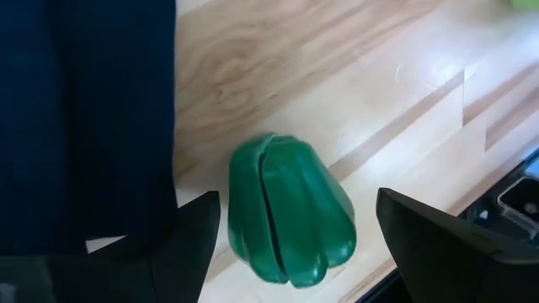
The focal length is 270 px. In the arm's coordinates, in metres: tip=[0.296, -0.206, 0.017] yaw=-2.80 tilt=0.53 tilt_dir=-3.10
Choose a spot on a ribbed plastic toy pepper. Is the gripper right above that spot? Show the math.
Ribbed plastic toy pepper: pixel (288, 213)
Where the gripper would land: (297, 201)
Error right in the picture: about -0.014 m
Error up in the picture: about 0.011 m (measured parallel to the ground, though from here the point appears below the landing spot)
Picture right, in the arm's axes = (cos(yaw), sin(yaw)) = (cos(-2.80), sin(-2.80)) = (-0.942, -0.335)
Picture up, in the arm's axes = (-sin(yaw), cos(yaw)) = (0.335, -0.942)
Move = error right * picture right + error up * picture up = -0.014 * (-0.942, -0.335) + 0.011 * (0.335, -0.942) = (0.017, -0.006) m
Goal = tip + move = (0.296, -0.206) + (0.017, -0.006) = (0.313, -0.212) m
Distance to move = sqrt(0.017^2 + (-0.006)^2) = 0.018 m
Lined up (within 0.02 m)? 0.018 < 0.02, so yes
